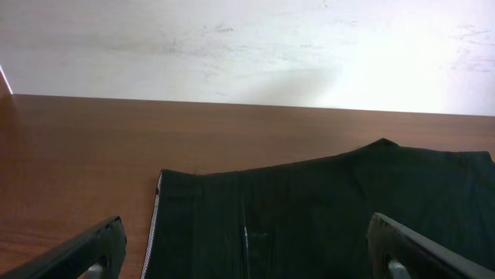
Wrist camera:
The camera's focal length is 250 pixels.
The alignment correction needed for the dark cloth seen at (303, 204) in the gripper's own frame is 7.5 centimetres to the right and 15.6 centimetres down.
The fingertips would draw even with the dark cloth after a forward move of 19.8 centimetres.
